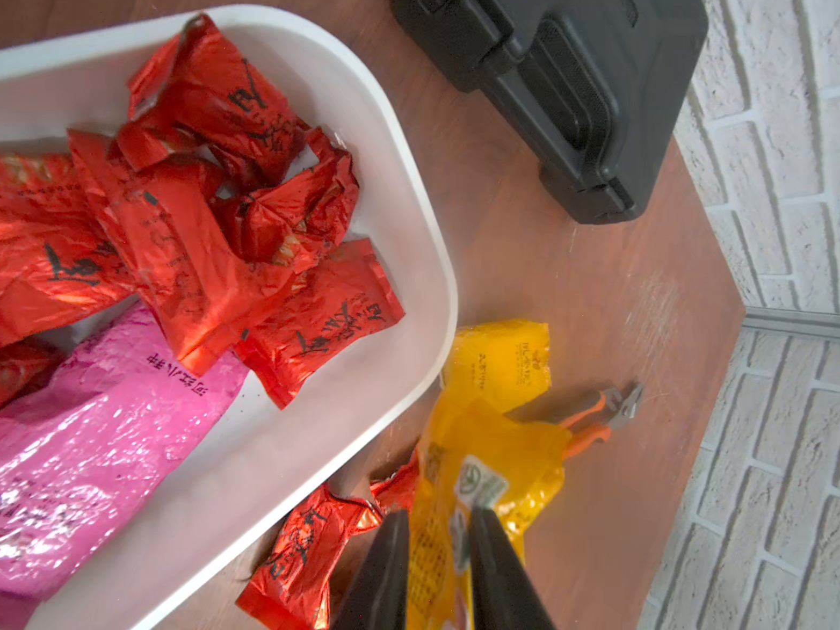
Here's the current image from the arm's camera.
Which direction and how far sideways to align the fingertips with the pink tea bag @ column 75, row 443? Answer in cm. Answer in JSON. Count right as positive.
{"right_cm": -14.0}
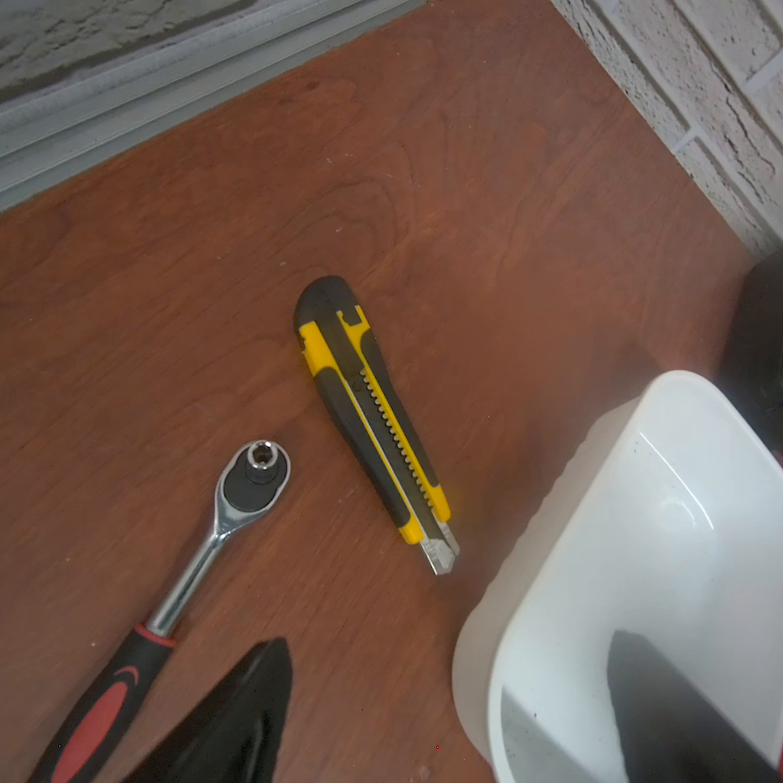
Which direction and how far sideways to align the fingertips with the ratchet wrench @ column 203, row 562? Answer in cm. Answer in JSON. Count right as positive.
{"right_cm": -11.0}
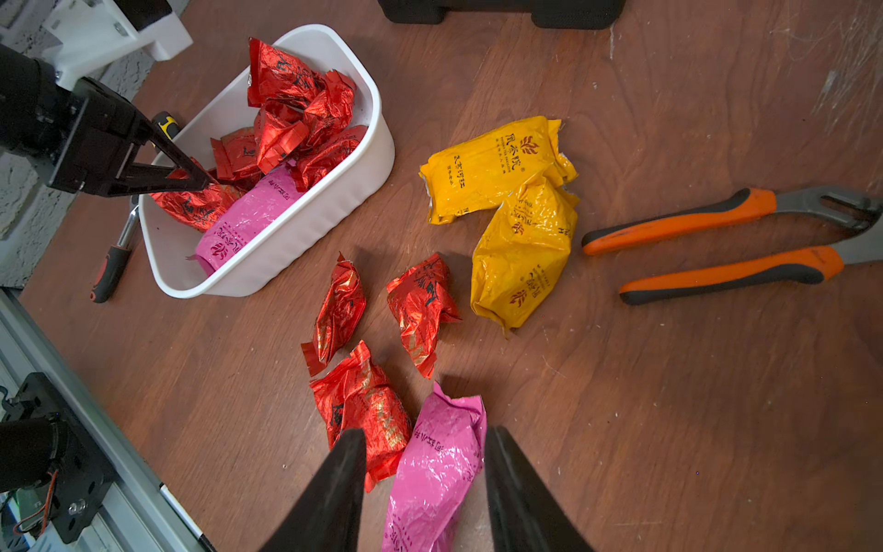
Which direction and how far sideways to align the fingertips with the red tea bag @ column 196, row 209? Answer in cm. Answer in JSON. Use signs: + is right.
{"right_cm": -22.7}
